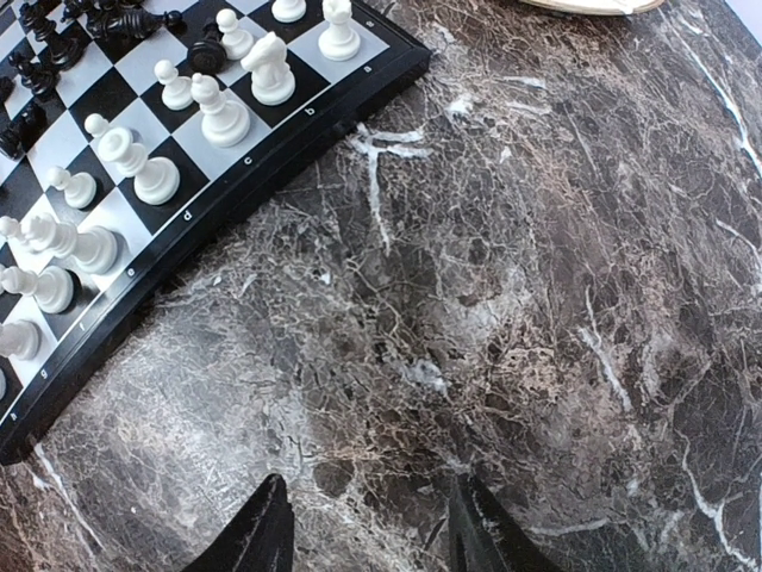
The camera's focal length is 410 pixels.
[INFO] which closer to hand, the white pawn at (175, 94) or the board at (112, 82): The white pawn
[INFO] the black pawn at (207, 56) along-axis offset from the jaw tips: 10.9 centimeters
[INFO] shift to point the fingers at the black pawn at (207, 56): Left 6.9 centimeters; up 11.2 centimeters
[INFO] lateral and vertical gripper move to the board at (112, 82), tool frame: Left 12.5 centimeters; up 11.0 centimeters
